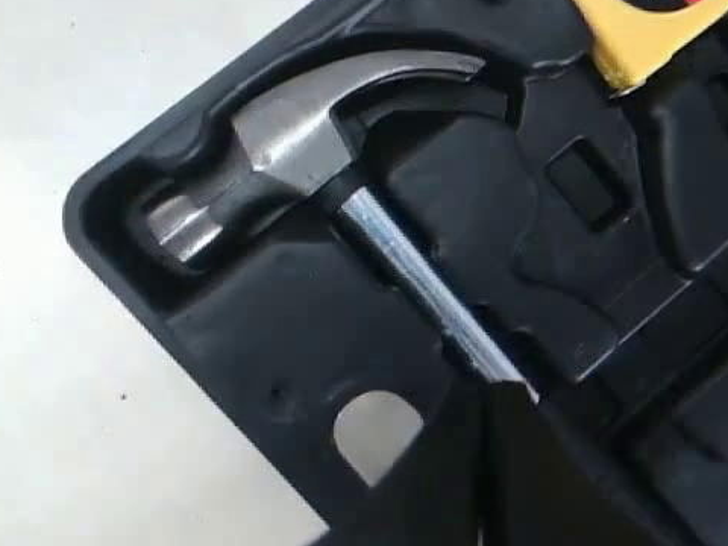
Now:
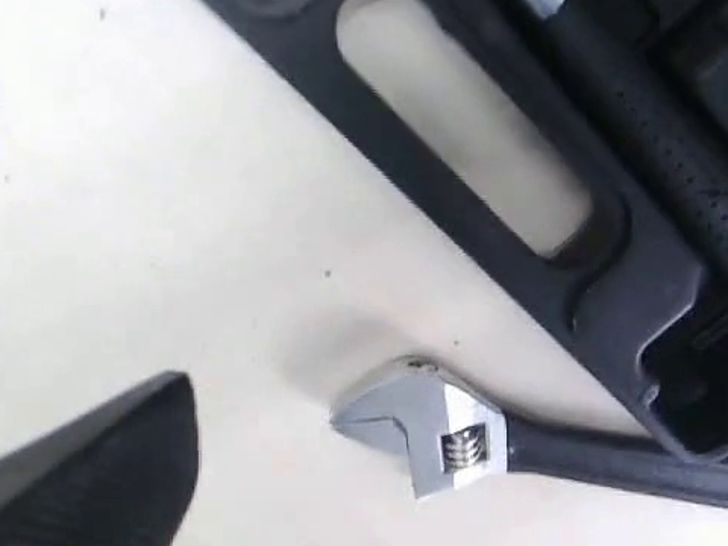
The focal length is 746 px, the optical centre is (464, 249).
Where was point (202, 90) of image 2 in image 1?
[200, 467]
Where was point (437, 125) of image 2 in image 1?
hidden
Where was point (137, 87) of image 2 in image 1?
[139, 464]
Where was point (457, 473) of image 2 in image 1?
out of view
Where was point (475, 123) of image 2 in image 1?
hidden
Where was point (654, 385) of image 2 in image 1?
out of view
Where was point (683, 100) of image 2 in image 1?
[646, 490]
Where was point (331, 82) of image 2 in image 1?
[323, 476]
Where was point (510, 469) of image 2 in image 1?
out of view
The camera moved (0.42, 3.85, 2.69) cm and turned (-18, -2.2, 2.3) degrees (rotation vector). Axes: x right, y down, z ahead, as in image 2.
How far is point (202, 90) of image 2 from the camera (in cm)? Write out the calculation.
Same point in image 1: (200, 467)
Lens distortion: small
Without the rotation = (200, 467) rotated by (18, 2.2, -2.3) degrees = (246, 235)
Shift in y = 235 - 90 = 145 px
Pixels from centre = 235 - 249 = -14 px
Depth = (focal length * move down - pixels from centre * move ahead) / shift = (746 * 3.85 - (-14) * 2.69) / 145 = (2872.1 - (-37.66)) / 145 = 2909.76 / 145 = 20.1 cm
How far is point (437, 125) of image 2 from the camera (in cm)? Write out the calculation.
Same point in image 1: hidden, so can't triangulate
Estimated depth: about 20.9 cm
